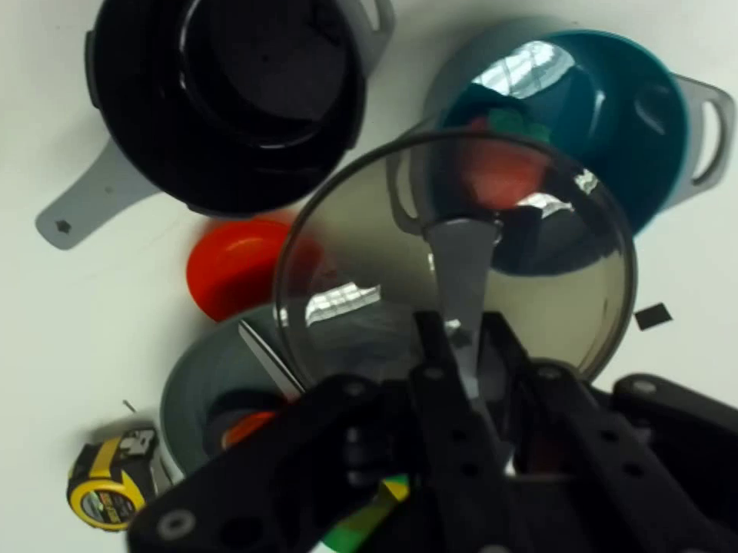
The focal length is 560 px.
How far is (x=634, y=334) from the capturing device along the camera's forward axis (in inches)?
15.85

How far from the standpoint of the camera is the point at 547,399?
4.58 inches

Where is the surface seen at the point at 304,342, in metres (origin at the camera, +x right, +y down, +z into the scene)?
(-0.021, 0.022, 0.186)

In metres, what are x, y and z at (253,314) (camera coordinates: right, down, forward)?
(-0.072, 0.024, 0.349)

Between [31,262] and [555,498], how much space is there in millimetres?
385

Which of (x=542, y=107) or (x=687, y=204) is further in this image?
(x=687, y=204)

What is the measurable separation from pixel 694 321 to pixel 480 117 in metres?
0.229

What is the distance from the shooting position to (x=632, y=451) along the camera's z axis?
95 millimetres

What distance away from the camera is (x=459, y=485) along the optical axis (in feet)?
0.281

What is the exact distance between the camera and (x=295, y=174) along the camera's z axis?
0.906ft

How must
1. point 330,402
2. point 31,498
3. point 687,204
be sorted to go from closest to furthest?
point 330,402, point 687,204, point 31,498

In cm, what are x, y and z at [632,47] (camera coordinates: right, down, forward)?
(10.5, -9.2, 22.9)

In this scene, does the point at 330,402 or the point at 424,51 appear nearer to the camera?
the point at 330,402

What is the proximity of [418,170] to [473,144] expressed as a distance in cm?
1.7

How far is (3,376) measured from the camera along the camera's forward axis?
0.421 m

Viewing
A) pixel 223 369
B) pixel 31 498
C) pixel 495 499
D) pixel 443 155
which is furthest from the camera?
pixel 31 498

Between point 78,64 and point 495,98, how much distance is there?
23.1 cm

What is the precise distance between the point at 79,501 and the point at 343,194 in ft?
1.263

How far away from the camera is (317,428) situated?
10.6cm

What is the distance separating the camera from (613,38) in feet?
0.741

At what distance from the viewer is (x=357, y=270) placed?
6.99 inches

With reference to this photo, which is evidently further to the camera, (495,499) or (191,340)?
(191,340)

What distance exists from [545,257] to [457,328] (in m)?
0.036
